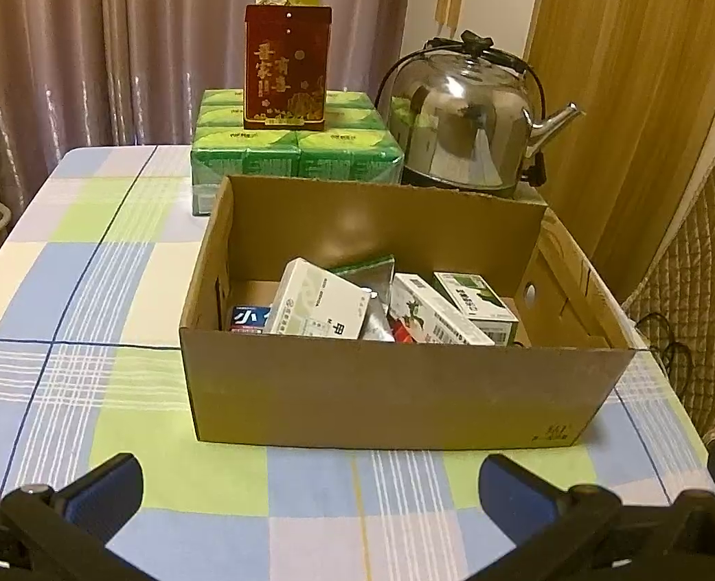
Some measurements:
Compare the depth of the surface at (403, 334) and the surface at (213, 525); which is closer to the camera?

The surface at (213, 525)

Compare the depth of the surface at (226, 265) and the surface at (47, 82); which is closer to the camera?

The surface at (226, 265)

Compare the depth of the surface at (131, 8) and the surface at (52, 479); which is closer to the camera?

The surface at (52, 479)

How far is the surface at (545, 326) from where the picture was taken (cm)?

Roughly 48.2 cm

